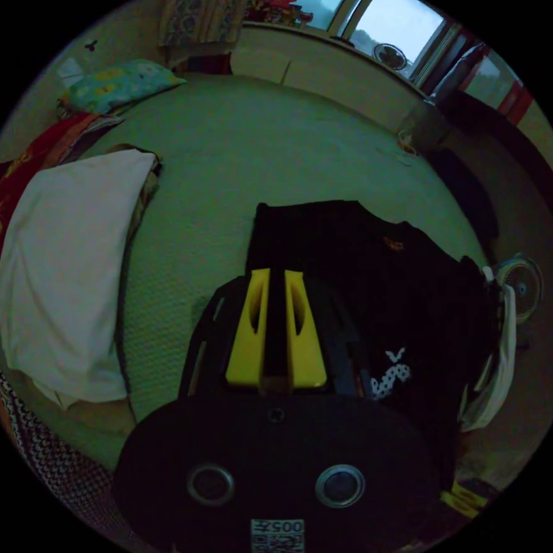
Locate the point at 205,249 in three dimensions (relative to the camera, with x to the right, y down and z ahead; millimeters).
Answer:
(-118, -46, 281)

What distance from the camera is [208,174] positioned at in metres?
0.341

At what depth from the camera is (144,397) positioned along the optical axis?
7.23 inches

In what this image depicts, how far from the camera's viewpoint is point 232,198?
0.331 meters

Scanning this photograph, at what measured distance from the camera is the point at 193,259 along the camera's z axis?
27.0cm

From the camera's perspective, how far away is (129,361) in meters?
0.195

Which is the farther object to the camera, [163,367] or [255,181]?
[255,181]

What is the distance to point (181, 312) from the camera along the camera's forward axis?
9.45 inches

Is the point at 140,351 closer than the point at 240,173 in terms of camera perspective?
Yes

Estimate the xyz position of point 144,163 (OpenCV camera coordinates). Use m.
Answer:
(-0.260, -0.224, 0.247)

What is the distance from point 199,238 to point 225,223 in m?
0.056

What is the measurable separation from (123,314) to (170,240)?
0.477 ft

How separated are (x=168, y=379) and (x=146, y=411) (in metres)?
0.075

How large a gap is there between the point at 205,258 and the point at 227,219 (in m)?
0.087

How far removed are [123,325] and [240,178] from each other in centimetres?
36.9

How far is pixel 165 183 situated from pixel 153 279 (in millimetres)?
215

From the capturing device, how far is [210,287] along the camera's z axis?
262 mm

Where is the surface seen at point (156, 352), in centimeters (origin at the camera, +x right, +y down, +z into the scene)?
(-17.9, 11.1, 21.3)

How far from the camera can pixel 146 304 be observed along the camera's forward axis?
0.229 meters

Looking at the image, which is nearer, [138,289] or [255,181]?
[138,289]

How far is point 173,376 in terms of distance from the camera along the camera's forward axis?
0.207 meters
